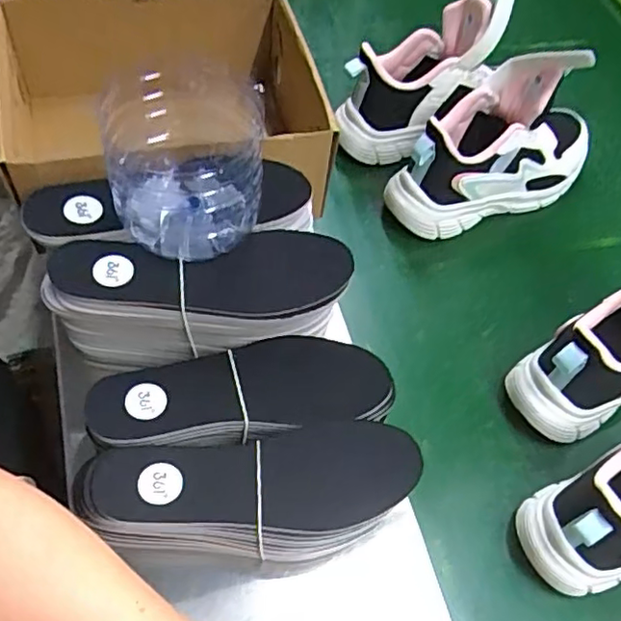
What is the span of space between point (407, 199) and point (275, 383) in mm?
266

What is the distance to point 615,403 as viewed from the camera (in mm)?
508

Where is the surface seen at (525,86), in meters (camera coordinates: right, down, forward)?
(0.201, -0.207, 0.612)

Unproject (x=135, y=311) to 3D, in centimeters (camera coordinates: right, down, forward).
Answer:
(-12.2, 0.2, 43.8)

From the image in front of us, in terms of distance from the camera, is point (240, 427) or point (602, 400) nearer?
point (240, 427)

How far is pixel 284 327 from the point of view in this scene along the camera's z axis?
1.499 feet

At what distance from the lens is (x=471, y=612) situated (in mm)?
432

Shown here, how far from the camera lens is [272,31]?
2.064ft

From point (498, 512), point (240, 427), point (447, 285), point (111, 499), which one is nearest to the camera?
point (111, 499)

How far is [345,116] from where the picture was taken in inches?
26.43

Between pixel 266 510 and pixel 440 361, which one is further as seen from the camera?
pixel 440 361

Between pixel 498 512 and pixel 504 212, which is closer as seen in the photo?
pixel 498 512

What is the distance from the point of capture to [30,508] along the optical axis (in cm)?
25.5

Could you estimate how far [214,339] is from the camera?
45.9 centimetres

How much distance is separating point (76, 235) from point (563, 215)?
49.4cm

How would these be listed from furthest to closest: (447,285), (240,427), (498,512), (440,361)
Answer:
(447,285)
(440,361)
(498,512)
(240,427)

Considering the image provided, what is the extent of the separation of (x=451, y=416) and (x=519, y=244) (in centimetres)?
23.7

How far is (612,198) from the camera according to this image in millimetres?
697

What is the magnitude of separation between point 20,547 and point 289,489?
18.8cm

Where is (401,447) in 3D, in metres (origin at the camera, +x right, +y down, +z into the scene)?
(0.062, 0.094, 0.417)

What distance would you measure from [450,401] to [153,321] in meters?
0.256

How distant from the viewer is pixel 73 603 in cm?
23.4

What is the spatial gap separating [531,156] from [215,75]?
0.324 metres
